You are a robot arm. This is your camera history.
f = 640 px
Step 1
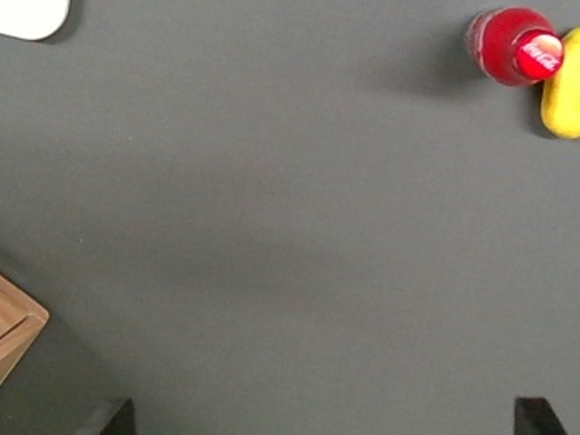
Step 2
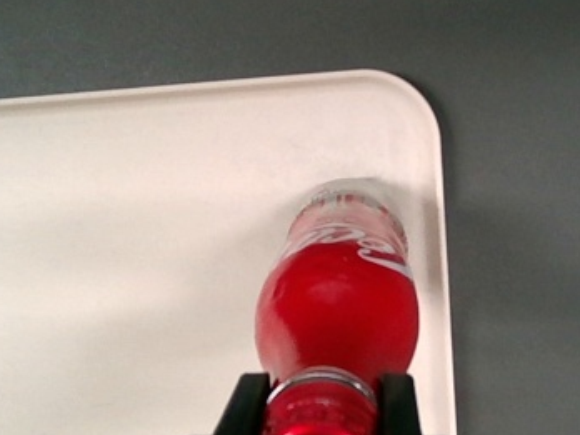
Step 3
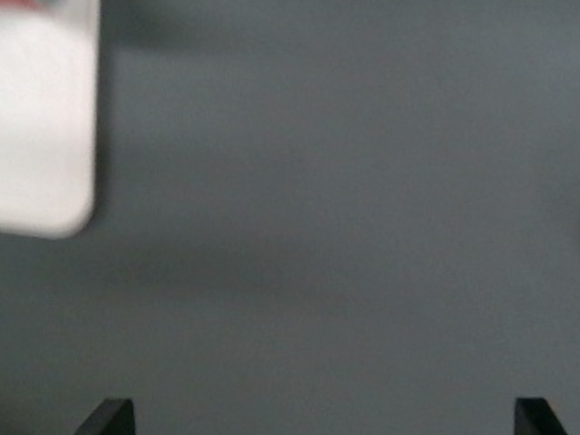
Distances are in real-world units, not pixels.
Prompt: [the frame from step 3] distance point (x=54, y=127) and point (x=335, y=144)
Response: 207 mm

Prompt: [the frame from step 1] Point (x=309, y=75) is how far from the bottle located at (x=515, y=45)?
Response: 220 mm

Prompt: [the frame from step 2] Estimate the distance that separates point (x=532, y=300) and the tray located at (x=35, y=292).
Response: 246 mm

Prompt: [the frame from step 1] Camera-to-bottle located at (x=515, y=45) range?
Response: 344 mm

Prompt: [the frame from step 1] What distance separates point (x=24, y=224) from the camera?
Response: 616 mm

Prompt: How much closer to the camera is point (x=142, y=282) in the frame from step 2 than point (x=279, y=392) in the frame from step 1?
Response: 302 mm

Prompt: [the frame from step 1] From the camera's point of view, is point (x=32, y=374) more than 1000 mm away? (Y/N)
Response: N

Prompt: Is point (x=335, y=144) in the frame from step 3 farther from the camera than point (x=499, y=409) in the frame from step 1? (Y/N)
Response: N

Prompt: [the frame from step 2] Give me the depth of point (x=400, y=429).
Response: 123 mm

